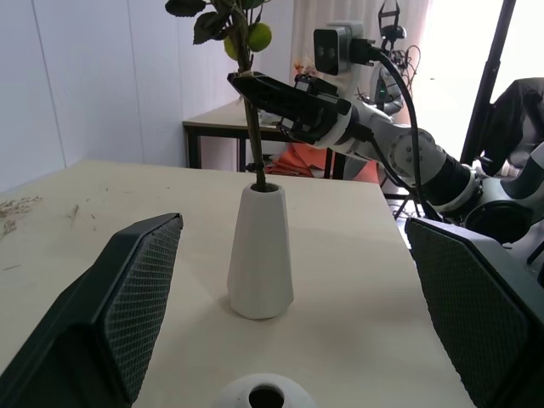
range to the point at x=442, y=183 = 364 millimeters
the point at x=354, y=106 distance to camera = 346 millimeters
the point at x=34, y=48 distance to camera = 770 millimeters
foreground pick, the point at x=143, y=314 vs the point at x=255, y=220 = the point at x=143, y=314
